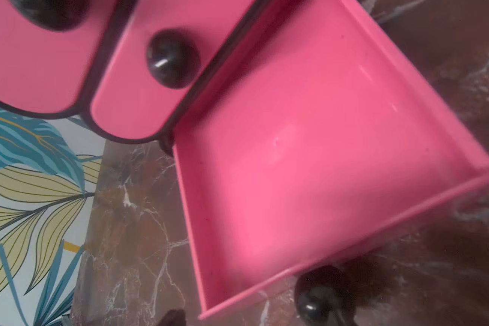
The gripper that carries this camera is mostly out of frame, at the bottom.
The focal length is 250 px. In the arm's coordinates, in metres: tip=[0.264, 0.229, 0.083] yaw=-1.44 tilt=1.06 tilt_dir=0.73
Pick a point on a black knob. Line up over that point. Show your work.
Black knob: at (313, 302)
Where the gripper would land: (312, 313)
Error right in the picture: about 0.002 m
Error up in the picture: about 0.004 m
Picture right, in the arm's axes = (cos(yaw), sin(yaw)) = (cos(-1.44), sin(-1.44)) = (0.130, -0.991)
Picture up, in the arm's axes = (-sin(yaw), cos(yaw)) = (0.991, 0.130)
Move = error right * picture right + error up * picture up = 0.002 * (0.130, -0.991) + 0.004 * (0.991, 0.130) = (0.004, -0.001) m
Goal = tip + move = (0.264, 0.229) + (0.004, -0.001) = (0.268, 0.228) m
Distance to move = sqrt(0.004^2 + (-0.001)^2) = 0.004 m
Already lined up (within 0.02 m)? 0.004 < 0.02, so yes
